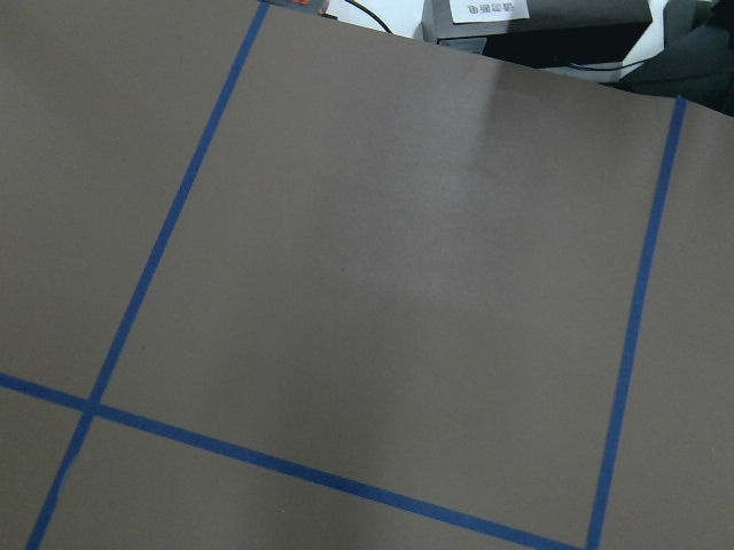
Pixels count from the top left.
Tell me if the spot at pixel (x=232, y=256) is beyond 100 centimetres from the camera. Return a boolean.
false
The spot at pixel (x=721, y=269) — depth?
45.1 centimetres
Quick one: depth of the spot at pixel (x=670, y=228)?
45.9 centimetres
